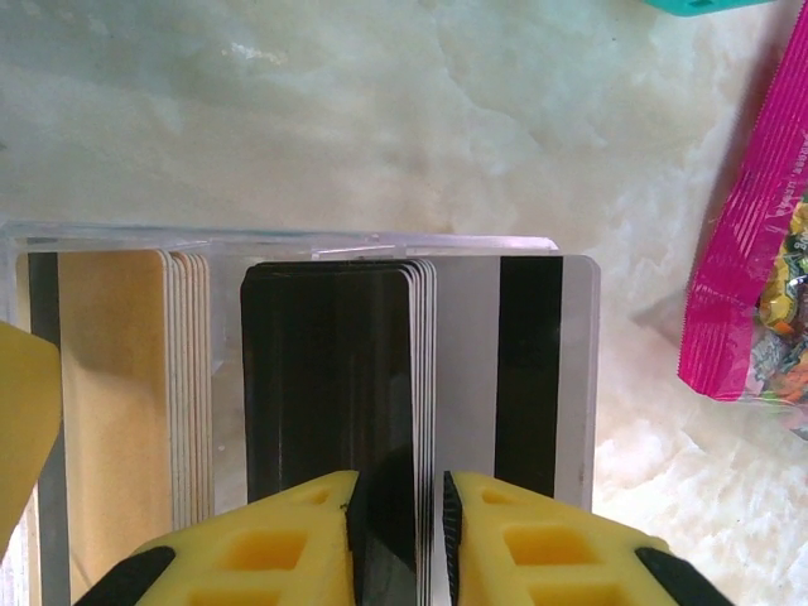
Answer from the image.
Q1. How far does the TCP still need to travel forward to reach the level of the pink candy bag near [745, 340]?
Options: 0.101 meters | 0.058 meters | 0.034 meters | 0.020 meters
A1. 0.101 meters

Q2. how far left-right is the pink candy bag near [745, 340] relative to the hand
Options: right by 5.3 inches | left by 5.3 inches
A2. right by 5.3 inches

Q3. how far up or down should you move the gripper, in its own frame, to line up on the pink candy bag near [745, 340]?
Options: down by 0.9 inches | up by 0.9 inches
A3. down by 0.9 inches

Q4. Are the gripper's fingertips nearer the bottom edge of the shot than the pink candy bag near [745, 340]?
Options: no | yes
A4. yes

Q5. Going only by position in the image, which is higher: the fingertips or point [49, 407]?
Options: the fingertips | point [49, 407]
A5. point [49, 407]

